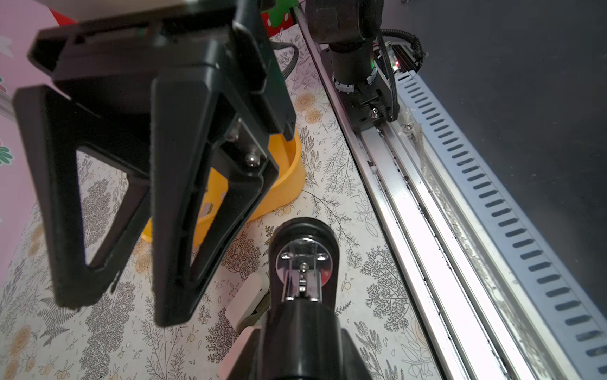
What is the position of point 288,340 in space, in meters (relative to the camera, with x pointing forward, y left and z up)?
(0.069, 0.005, -0.043)

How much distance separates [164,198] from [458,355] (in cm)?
27.1

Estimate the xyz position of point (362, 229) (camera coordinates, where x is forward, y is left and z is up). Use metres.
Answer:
(0.288, -0.072, -0.047)

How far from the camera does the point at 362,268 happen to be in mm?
266

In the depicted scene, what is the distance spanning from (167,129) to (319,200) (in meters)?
0.259

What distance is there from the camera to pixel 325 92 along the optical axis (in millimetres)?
420

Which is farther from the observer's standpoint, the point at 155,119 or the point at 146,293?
the point at 146,293

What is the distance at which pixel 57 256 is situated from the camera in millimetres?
81

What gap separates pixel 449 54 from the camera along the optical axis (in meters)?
0.373

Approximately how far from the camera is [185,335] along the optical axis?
290mm

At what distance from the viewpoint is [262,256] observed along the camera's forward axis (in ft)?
1.017

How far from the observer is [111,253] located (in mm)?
103

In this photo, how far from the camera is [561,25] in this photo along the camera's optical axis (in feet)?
1.099

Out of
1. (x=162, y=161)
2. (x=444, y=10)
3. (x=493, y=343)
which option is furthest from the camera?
(x=444, y=10)

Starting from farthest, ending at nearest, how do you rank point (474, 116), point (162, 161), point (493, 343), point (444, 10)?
point (444, 10), point (474, 116), point (493, 343), point (162, 161)

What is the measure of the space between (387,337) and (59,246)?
0.255 m

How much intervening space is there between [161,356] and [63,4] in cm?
34.2

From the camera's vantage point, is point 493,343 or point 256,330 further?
point 493,343

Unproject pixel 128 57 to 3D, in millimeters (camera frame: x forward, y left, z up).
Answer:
(82, 59, 42)

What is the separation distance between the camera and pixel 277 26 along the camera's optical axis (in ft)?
1.978

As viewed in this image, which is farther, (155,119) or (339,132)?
(339,132)

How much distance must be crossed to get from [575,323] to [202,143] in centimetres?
31.3

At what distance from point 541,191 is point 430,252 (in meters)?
0.128
